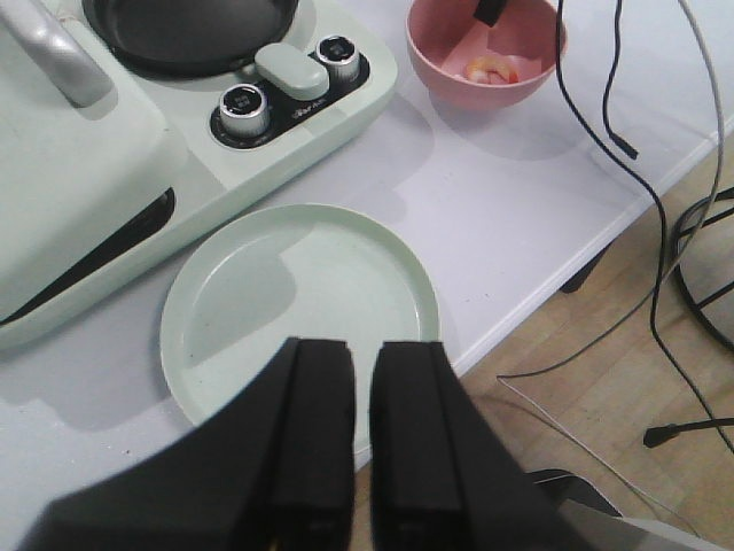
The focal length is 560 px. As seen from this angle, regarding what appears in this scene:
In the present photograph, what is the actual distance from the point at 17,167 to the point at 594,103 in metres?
0.454

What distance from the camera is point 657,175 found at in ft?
1.566

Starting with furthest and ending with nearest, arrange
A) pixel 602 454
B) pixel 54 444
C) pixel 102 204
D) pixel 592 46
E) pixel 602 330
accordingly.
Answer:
pixel 602 330 → pixel 602 454 → pixel 592 46 → pixel 54 444 → pixel 102 204

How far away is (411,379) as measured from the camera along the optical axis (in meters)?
0.099

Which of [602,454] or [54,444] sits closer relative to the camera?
[54,444]

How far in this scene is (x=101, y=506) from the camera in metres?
0.064

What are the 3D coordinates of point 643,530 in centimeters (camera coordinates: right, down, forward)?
(33.3, 33.9, 68.4)

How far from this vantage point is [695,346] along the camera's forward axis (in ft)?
4.158

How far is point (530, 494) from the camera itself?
0.239ft

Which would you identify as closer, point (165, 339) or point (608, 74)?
point (165, 339)

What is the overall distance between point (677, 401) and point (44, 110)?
1280 millimetres

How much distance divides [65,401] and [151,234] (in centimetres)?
12.0

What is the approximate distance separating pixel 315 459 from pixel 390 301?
0.321 m

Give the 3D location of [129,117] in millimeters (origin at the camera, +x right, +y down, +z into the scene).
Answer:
(-131, -72, 310)

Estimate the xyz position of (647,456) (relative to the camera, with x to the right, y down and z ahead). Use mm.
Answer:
(562, 415, 1141)

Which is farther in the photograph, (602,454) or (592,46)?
(602,454)

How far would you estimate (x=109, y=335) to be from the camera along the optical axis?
0.383 metres

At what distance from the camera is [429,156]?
0.475 m

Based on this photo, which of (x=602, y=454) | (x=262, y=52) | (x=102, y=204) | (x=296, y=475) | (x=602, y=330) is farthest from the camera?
(x=602, y=330)

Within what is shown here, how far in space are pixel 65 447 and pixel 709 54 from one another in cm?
63.3

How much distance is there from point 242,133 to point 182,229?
0.255 feet

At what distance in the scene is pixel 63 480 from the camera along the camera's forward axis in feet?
1.113

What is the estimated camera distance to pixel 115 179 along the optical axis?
0.996 feet
